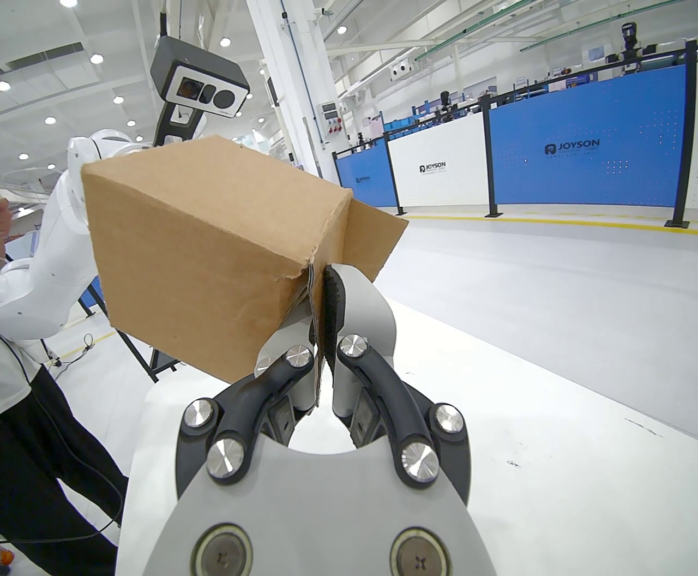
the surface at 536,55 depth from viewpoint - 132 inches
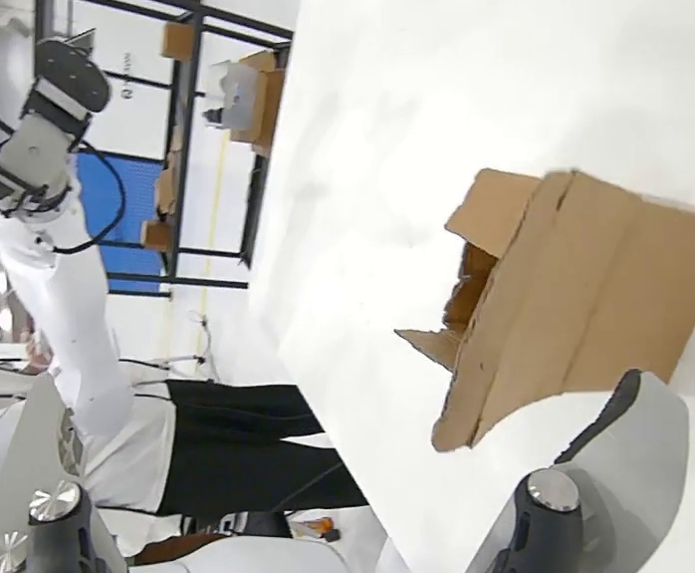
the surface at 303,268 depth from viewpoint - 26 inches
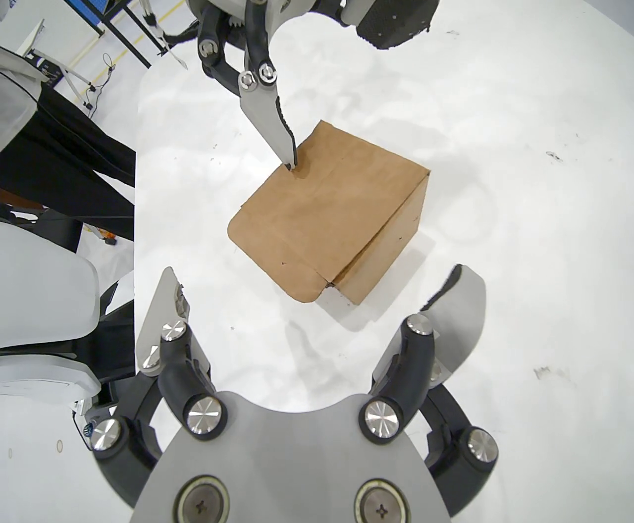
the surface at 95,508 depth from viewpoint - 42 inches
